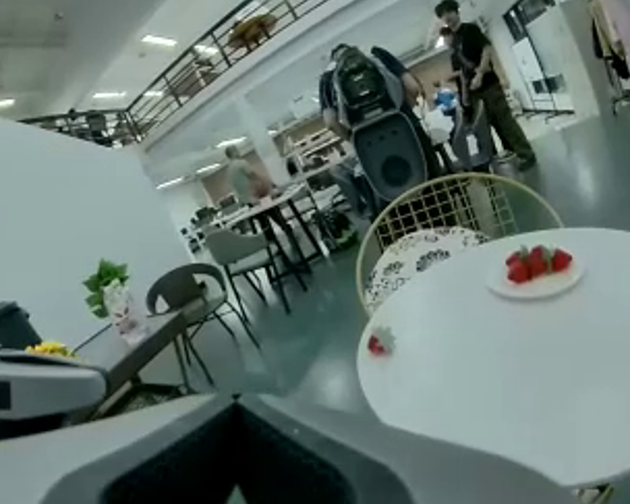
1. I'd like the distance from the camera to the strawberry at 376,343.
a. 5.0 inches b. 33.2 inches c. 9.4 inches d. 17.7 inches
d.
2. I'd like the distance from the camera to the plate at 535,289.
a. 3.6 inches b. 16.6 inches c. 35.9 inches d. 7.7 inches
b.
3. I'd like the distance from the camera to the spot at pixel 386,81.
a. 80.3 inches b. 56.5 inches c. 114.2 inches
b.
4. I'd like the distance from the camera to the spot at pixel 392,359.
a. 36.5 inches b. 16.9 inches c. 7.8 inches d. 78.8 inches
b.
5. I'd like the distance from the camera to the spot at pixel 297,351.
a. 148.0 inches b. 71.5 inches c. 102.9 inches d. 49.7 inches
b.
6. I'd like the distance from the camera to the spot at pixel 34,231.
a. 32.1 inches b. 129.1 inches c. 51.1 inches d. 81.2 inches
d.
